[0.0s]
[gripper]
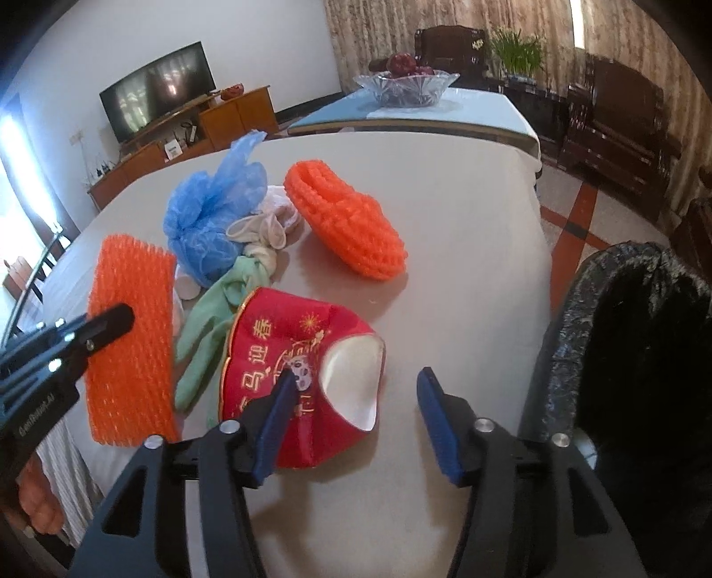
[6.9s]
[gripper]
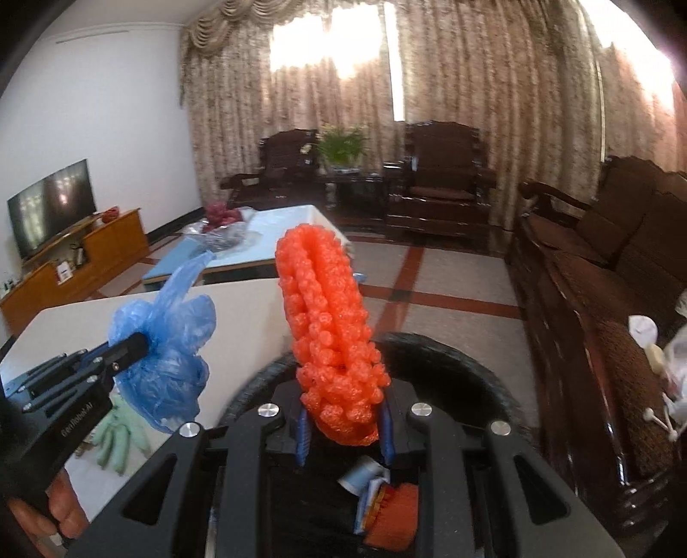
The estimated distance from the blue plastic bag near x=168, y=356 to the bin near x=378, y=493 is thirty-seven centimetres.
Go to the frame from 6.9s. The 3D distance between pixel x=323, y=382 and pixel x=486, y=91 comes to two hundred eighty-three centimetres.
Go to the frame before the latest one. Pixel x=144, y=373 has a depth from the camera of thirteen centimetres.
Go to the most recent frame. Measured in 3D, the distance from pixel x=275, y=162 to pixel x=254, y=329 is two hundred seventy-one centimetres.
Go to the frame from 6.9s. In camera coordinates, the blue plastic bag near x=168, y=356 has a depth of sixteen centimetres.
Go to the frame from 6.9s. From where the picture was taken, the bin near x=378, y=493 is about thirty-three centimetres away.
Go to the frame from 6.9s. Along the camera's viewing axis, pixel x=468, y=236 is one hundred seventy-six centimetres out.
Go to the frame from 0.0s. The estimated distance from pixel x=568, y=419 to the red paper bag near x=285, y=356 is fourteen centimetres.
